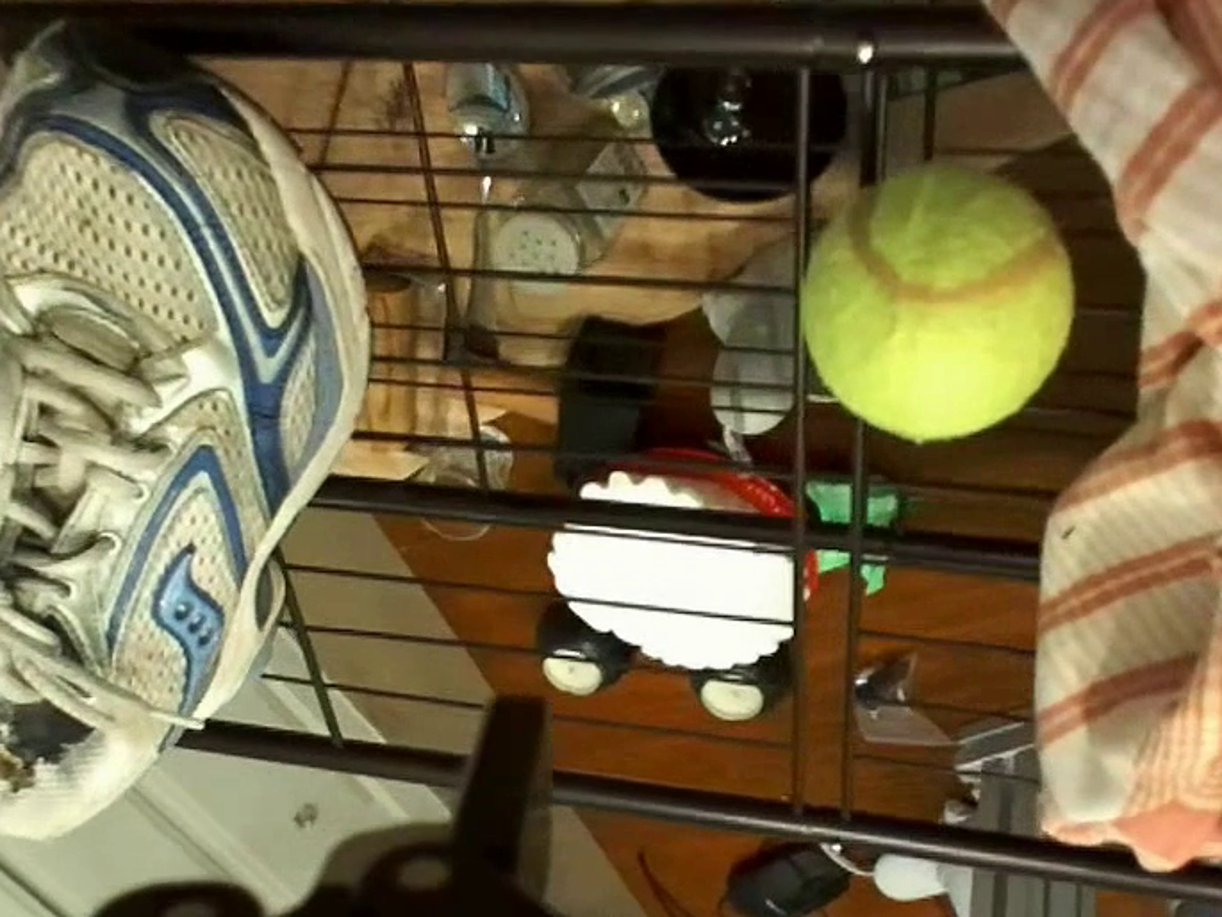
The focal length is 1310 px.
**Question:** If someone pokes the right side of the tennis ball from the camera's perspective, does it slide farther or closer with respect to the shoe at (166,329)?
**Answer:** closer

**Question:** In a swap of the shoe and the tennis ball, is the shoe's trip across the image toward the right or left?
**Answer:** right

